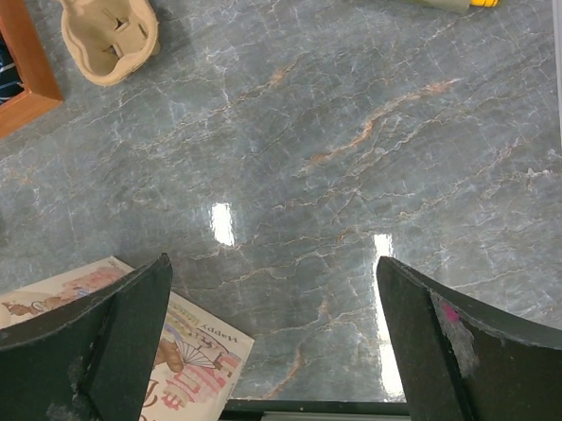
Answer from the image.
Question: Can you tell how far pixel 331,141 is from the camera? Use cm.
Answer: 39.7 centimeters.

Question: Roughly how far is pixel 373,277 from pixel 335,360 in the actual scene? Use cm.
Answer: 10.5 centimeters.

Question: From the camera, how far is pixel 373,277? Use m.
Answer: 0.398 meters.

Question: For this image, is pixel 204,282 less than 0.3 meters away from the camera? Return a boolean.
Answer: False

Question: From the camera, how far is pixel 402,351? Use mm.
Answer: 122 millimeters.

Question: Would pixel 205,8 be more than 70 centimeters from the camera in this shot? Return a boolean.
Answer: False

